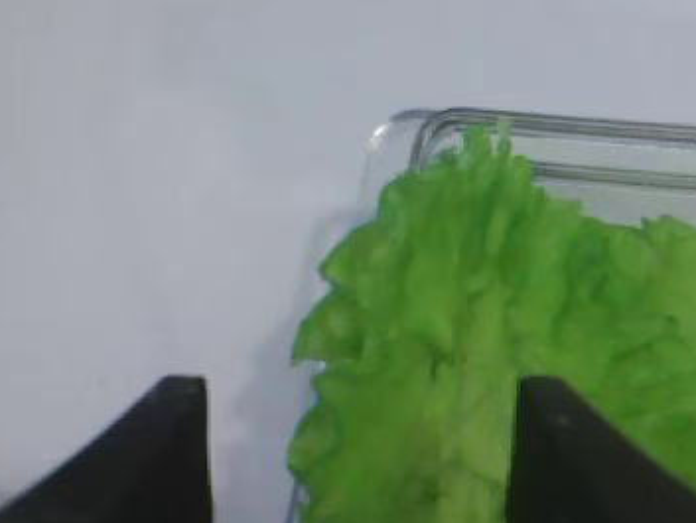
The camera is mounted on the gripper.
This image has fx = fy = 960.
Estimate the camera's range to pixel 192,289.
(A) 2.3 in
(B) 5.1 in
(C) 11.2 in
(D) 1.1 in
C
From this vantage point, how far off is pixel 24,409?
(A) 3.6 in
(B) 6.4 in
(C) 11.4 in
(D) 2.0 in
C
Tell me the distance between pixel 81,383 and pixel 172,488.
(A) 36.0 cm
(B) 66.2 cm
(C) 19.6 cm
C
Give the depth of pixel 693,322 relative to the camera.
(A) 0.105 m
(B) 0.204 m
B
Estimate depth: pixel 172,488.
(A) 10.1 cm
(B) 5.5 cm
A
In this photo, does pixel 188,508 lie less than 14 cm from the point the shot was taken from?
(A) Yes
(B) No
A
